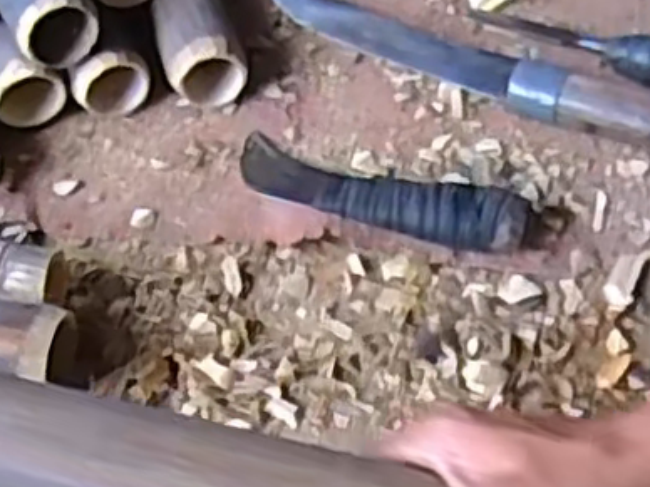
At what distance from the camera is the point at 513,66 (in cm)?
73.5

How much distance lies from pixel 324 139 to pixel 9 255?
243 mm

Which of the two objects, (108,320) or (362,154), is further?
(362,154)

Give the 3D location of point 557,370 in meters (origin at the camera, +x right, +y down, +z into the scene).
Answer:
(0.138, 0.075, 0.649)

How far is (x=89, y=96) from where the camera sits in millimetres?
739

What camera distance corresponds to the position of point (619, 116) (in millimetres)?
707

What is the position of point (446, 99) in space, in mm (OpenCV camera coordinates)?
(87, -104, 759)

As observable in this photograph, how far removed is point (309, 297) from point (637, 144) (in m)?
0.244

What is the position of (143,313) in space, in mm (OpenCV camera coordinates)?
(-117, 45, 668)

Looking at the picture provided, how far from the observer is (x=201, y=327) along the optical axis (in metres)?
0.662

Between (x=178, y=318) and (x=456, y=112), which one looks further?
(x=456, y=112)

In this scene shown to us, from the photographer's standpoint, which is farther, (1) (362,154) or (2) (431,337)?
(1) (362,154)

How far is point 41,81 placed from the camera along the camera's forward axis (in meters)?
0.724

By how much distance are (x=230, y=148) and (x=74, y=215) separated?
4.78 inches

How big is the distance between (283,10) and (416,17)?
104 mm

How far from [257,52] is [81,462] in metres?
0.449

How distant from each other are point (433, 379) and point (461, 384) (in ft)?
0.055

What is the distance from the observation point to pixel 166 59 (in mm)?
744

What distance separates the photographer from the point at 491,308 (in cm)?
67.2

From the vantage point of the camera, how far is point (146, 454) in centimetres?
40.8

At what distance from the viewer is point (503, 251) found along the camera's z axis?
0.679 m
